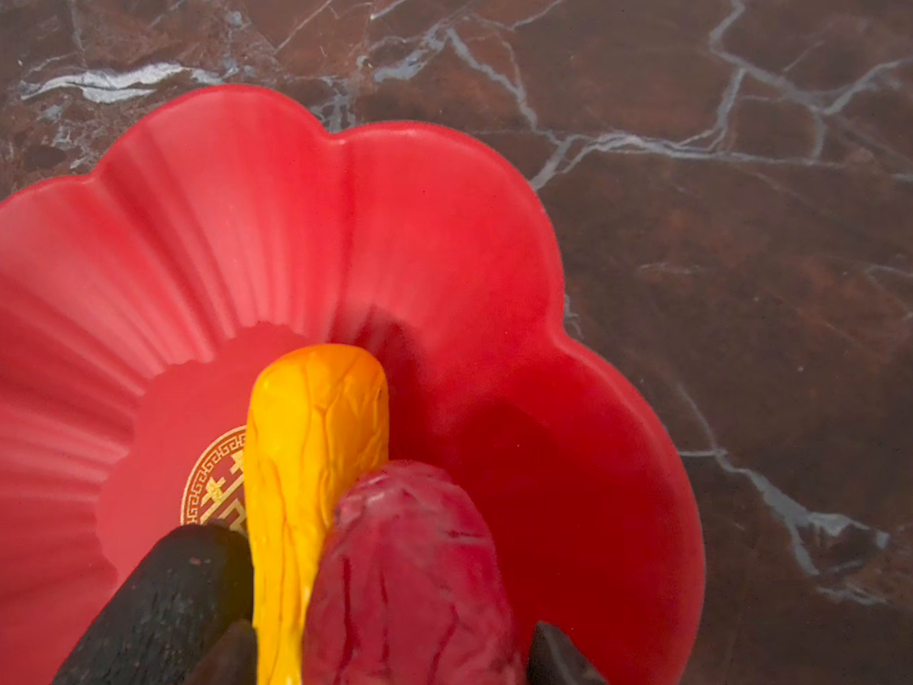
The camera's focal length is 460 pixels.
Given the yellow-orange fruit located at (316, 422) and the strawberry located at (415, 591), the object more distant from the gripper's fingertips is the yellow-orange fruit.
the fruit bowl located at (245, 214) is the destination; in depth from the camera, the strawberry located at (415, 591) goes farther
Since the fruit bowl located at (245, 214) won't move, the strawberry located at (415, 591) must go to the left in the image to meet it.
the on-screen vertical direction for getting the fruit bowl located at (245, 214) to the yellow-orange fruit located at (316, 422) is down
